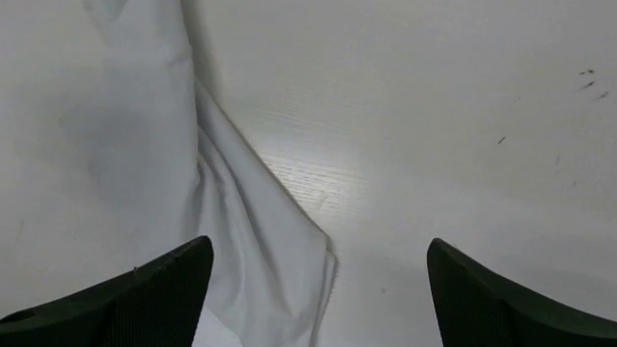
Q: How far does the camera sit from the narrow draped strip @ (220, 208) in cm? A rough figure will do.
A: Approximately 36 cm
Q: What's the horizontal offset of the narrow draped strip @ (220, 208) from the tool tip in this view in cm? A rough figure will do.
A: Left: 10 cm
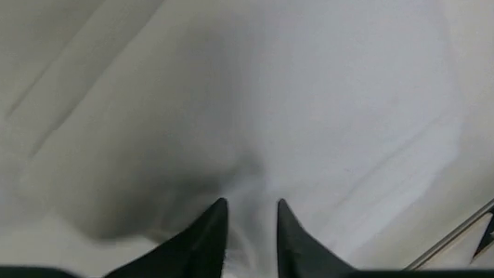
Q: How far does the camera sit from the clothing @ (320, 104) in cm? A rough figure will do.
A: Approximately 18 cm
Q: What's the horizontal offset of the clothing @ (320, 104) from the tool tip in this view in cm? A rough figure will do.
A: Right: 3 cm
